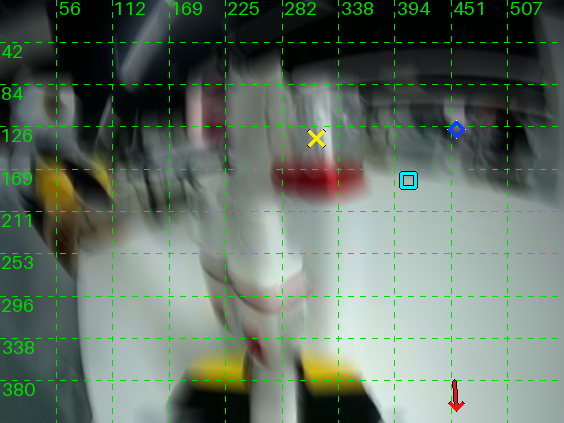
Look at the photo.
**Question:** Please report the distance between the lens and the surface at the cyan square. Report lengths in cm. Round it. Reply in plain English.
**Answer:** Somewhere near 78 centimetres.

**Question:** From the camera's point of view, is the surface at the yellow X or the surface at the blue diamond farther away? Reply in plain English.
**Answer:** The surface at the blue diamond is further away.

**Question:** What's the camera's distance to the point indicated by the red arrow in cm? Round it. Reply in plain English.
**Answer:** I'd say 9 centimetres.

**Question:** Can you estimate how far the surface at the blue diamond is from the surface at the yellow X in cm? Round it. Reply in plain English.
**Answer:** Roughly 524 centimetres in a straight line.

